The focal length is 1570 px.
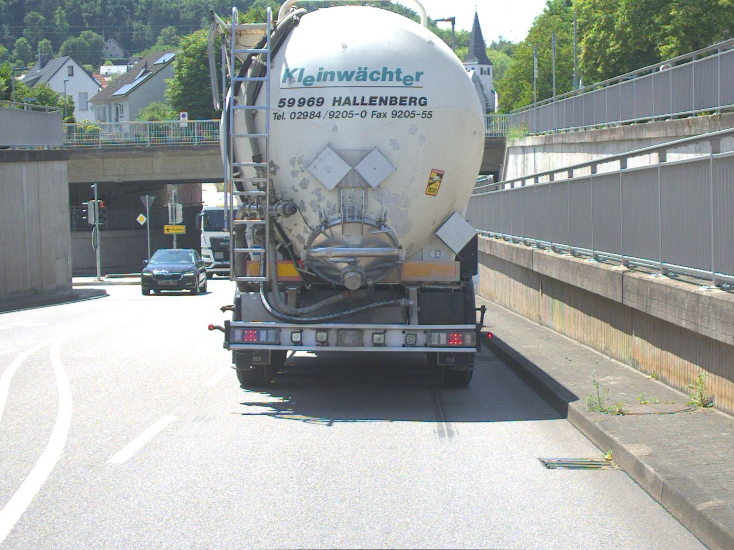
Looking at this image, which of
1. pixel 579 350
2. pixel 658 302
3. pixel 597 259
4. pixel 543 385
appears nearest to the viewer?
pixel 658 302

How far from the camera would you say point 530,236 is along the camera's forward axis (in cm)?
3148

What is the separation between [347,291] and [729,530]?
9309mm

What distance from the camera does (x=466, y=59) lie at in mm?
14433

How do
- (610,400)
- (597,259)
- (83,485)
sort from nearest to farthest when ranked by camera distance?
(83,485)
(610,400)
(597,259)

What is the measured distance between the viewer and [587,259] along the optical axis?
2170cm

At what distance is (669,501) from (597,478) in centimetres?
107

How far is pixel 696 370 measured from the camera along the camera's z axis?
1410 centimetres

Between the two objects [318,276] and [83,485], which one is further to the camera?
[318,276]

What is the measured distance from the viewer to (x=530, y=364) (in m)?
19.0

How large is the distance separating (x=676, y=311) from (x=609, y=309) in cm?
506

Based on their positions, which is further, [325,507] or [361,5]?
[361,5]

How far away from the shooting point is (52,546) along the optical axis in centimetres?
797

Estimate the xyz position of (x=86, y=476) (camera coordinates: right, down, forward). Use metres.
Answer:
(-1.83, 1.31, 10.30)

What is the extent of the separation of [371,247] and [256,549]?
6.30 metres

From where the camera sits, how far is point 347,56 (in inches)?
559

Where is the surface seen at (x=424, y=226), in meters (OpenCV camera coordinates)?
(0.52, -0.44, 14.35)

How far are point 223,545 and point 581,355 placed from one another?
11839 mm

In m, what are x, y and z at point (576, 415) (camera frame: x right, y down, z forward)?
(1.86, 1.24, 13.91)

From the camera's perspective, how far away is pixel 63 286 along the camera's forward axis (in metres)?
47.3

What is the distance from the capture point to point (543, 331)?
2452 cm

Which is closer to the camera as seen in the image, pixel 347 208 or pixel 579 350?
pixel 347 208

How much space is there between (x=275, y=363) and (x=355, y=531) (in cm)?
779
